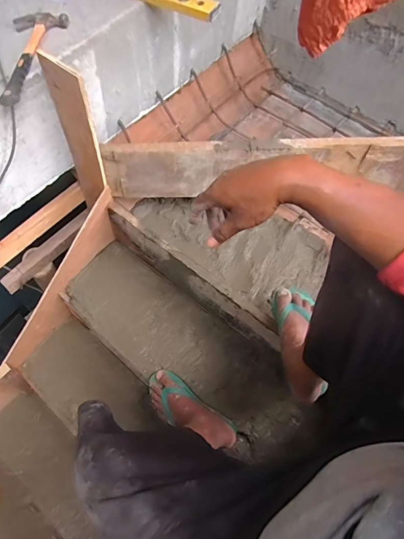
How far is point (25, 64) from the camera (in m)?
0.823
